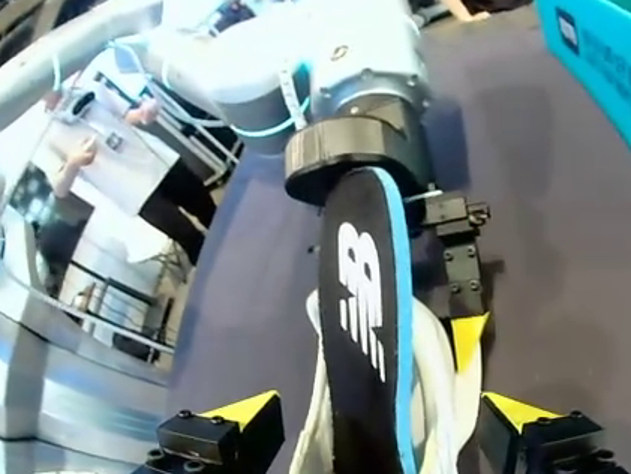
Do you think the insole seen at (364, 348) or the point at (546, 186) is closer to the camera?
insole seen at (364, 348)
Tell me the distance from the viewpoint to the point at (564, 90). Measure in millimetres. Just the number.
262
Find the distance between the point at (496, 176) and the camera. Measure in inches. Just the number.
10
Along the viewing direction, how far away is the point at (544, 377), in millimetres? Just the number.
151
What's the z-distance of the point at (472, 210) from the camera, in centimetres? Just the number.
17
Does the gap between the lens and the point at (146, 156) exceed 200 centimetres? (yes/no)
no
